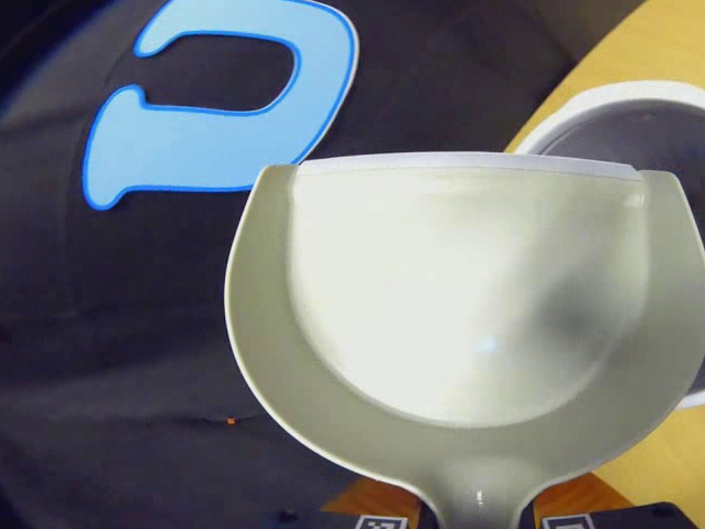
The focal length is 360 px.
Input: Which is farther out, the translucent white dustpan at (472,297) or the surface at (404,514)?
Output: The translucent white dustpan at (472,297) is more distant.
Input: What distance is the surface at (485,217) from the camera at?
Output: Maybe 0.12 m.
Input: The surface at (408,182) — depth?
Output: Approximately 0.13 m.
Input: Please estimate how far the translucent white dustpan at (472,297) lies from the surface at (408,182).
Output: They're about 0.05 m apart.
